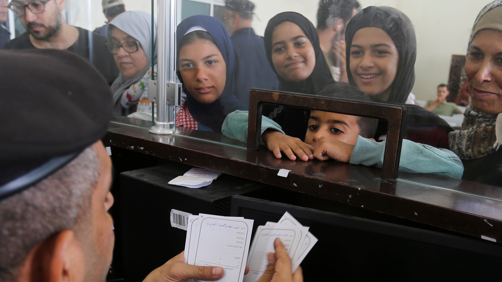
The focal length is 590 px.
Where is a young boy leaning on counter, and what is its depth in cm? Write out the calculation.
Pixel: (344, 139)
Opposite edges: (225, 118), (459, 159)
Apparent size = √((459 - 225)² + (159 - 118)²) = 238 px
Physical size ≈ 46.7 cm
Distance from the camera = focal length × physical size / apparent size = 590 × 46.7 / 238 = 115.8 cm
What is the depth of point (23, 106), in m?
0.543
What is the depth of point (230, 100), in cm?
146.9
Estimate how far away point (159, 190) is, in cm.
122.5
